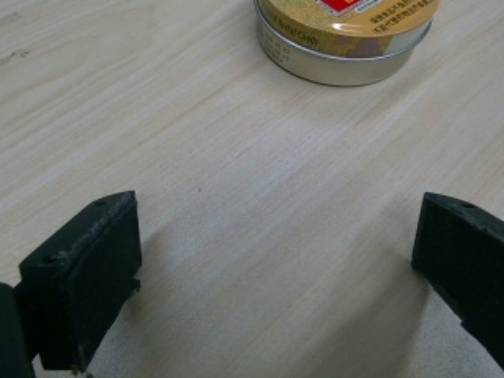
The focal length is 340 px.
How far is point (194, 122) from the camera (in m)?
0.127
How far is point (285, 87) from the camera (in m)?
0.135
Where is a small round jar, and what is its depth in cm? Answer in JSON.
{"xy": [340, 43], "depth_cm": 11.7}
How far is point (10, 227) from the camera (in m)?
0.108
